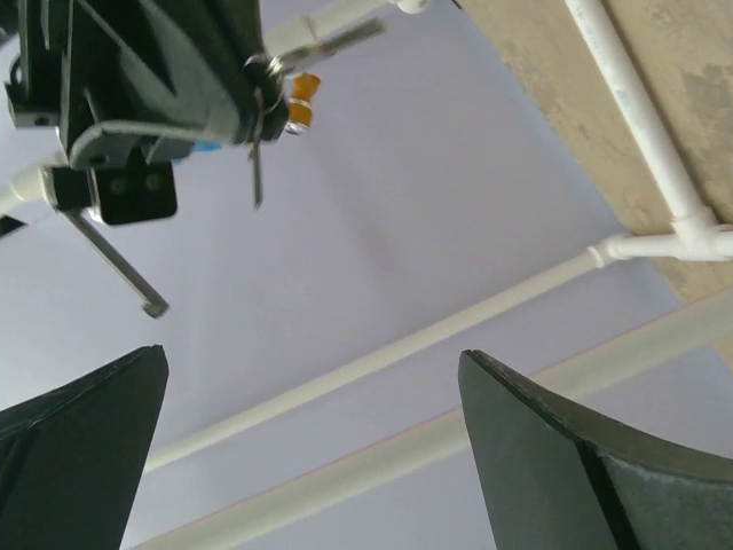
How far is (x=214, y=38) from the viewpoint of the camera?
12.9 cm

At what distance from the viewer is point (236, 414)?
2.425ft

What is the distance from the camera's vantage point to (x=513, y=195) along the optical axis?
74.9 cm

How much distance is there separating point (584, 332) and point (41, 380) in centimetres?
86.9

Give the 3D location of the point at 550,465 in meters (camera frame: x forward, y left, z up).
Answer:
(0.088, -0.032, -0.034)

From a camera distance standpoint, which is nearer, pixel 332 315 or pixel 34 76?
pixel 34 76

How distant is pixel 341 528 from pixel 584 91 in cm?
64.0

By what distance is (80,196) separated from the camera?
0.240 m

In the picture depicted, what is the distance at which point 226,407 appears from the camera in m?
0.745

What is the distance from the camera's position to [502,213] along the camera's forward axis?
74.5 cm

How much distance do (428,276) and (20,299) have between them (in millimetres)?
740

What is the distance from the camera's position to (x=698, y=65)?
415mm

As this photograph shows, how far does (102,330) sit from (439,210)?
23.56 inches

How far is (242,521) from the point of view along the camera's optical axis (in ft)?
1.044

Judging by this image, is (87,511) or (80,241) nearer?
(87,511)

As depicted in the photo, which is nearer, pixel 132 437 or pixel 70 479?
pixel 70 479

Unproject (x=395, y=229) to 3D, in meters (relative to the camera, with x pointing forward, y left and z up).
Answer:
(0.771, -0.044, 0.070)

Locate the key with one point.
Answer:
(255, 162)
